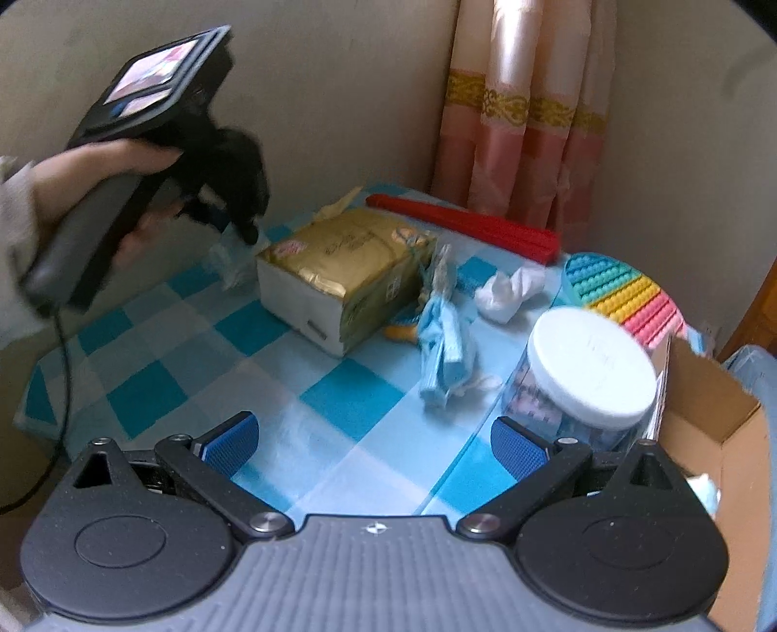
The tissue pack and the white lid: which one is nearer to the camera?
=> The white lid is the nearer one.
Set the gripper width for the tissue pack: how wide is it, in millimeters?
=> Around 142 millimetres across.
